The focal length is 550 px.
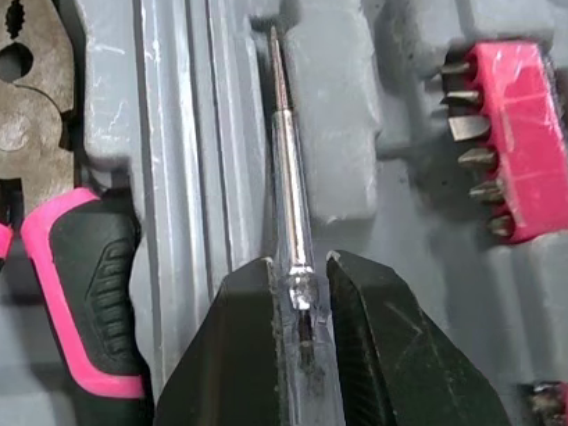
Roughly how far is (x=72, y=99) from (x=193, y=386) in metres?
0.073

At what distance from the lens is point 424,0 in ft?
0.428

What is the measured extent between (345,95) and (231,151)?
29mm

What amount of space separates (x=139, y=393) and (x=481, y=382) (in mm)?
61

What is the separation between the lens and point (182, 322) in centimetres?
10.1

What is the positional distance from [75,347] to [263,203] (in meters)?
0.046

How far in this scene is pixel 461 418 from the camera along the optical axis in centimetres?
6.3

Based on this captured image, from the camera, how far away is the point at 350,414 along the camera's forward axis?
78 mm

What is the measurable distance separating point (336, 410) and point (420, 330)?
0.084 ft

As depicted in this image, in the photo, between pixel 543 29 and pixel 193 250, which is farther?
pixel 543 29

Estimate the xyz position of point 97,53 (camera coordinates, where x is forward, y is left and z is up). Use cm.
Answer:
(11.6, 4.0, 3.4)

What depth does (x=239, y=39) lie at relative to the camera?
123 mm

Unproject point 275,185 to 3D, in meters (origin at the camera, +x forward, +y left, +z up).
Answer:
(0.112, 0.002, 0.006)

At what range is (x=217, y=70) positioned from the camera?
0.117m

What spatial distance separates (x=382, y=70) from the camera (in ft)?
0.438

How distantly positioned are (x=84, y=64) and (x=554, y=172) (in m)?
0.105

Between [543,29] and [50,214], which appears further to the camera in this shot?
[543,29]

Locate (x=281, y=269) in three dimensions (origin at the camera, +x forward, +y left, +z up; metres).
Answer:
(0.103, 0.001, -0.011)

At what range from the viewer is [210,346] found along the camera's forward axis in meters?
0.073

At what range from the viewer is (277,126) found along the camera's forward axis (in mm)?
116
